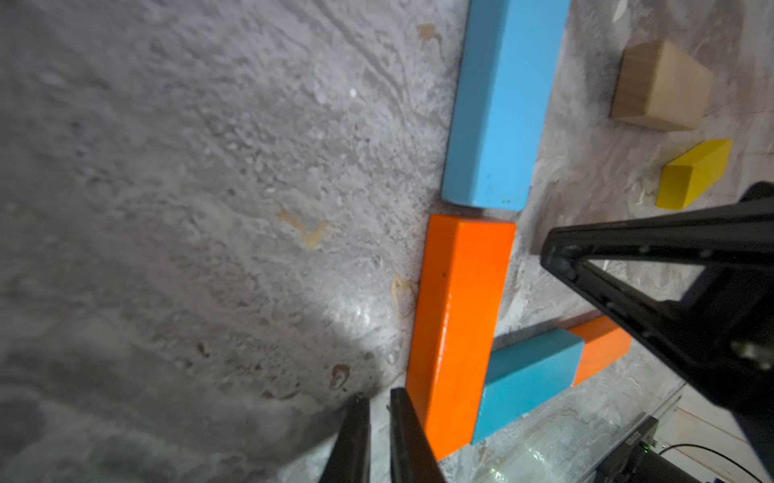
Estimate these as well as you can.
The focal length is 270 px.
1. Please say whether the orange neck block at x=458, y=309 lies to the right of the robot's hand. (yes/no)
yes
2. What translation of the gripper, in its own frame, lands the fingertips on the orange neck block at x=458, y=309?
right by 2.6 cm, up by 3.0 cm, forward by 0.9 cm
